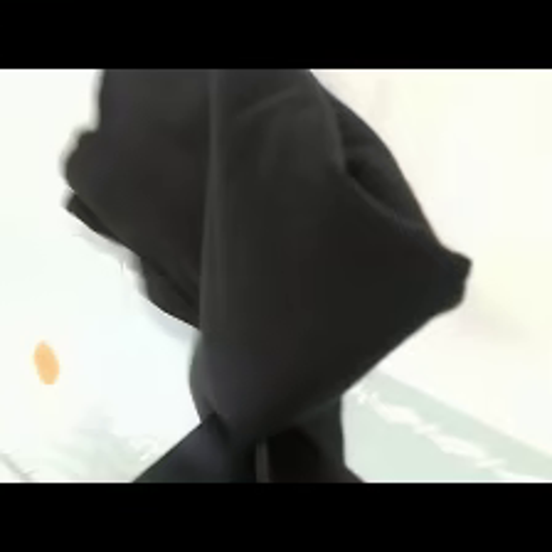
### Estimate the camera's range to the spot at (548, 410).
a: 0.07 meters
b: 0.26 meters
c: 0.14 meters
b

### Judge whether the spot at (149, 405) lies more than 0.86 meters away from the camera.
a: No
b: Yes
a

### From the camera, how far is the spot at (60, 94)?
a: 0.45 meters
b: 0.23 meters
a

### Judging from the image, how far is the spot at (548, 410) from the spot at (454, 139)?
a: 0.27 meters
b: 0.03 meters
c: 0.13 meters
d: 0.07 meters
c

